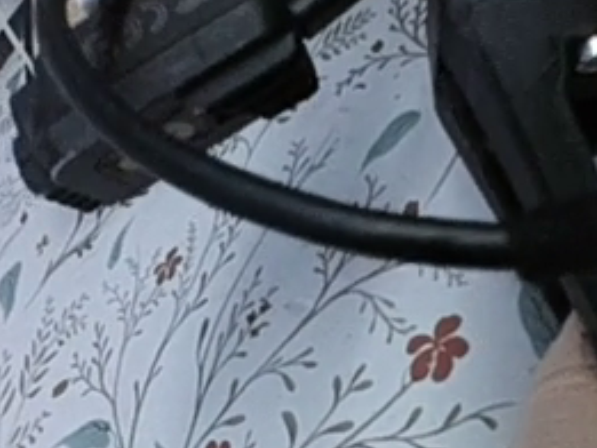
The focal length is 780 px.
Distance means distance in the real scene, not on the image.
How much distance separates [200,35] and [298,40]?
0.017 meters

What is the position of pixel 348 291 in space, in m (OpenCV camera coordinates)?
(0.014, 0.019, 0.222)

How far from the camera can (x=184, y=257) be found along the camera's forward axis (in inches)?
11.01

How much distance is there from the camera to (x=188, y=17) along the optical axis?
0.122 metres

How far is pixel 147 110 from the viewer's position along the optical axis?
12.5cm

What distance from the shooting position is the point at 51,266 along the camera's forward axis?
0.338 metres

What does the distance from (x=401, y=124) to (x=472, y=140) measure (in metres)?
0.108

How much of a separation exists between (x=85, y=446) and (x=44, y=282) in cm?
10.1

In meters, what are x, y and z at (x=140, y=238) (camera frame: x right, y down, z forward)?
(-0.062, 0.005, 0.304)

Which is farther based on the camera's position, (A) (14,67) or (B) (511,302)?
(A) (14,67)

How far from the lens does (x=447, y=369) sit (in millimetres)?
188

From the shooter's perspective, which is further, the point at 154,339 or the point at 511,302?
the point at 154,339

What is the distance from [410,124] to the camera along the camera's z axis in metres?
0.249

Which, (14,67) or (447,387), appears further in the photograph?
(14,67)

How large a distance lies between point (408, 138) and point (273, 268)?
59 millimetres

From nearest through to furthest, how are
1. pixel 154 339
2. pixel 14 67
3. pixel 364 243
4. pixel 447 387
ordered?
1. pixel 364 243
2. pixel 447 387
3. pixel 154 339
4. pixel 14 67

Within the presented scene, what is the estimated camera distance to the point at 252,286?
247 millimetres

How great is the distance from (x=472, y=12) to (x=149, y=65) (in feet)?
0.171

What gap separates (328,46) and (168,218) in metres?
0.091

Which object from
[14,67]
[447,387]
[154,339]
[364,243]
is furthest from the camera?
[14,67]

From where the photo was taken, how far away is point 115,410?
0.256 metres

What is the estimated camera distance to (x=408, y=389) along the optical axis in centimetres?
19.1

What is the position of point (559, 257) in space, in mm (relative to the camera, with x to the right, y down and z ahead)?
(24, 3, 69)
